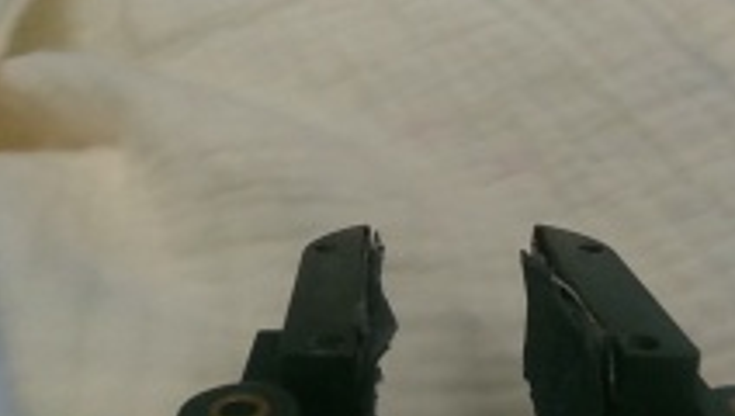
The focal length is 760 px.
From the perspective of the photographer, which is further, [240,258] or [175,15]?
[175,15]

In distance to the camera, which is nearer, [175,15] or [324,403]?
[324,403]

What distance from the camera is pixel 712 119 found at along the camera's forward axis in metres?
0.169

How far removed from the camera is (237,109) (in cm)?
18.6

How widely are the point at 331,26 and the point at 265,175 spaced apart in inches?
2.26

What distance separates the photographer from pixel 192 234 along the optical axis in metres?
0.168

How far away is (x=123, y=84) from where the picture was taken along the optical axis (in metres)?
0.185

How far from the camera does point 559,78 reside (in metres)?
0.184

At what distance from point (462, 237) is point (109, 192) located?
8.1 centimetres

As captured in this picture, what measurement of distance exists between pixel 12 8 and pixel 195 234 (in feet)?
0.295

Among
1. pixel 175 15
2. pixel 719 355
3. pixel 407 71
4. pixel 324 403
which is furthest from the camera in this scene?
pixel 175 15

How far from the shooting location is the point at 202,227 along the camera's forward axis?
169 mm

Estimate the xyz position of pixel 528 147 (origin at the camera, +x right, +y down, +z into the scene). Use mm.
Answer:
(37, -14, 175)

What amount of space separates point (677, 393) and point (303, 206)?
10.9 cm

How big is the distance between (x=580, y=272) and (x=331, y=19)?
13.9cm

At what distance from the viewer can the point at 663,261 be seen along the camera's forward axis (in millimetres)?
153

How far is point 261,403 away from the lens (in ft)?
0.234

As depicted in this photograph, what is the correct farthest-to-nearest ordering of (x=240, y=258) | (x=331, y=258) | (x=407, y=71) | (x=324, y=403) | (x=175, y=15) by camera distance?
(x=175, y=15) → (x=407, y=71) → (x=240, y=258) → (x=331, y=258) → (x=324, y=403)

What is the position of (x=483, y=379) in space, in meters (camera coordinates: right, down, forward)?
(0.023, 0.034, 0.148)

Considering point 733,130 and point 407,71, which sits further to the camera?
point 407,71

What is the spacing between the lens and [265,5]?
218mm

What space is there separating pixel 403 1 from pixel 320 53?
0.090 feet

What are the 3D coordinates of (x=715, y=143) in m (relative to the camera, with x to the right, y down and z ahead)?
(0.077, -0.014, 0.166)
